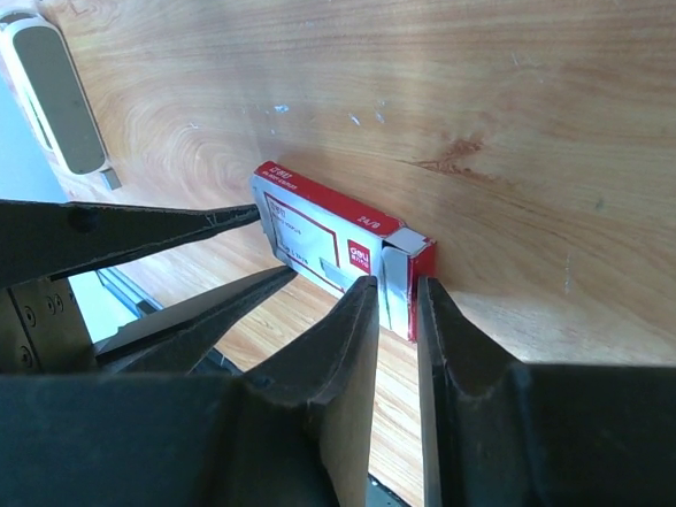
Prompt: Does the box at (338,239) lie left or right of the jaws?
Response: Left.

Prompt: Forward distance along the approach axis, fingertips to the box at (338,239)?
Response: 1.7 cm.

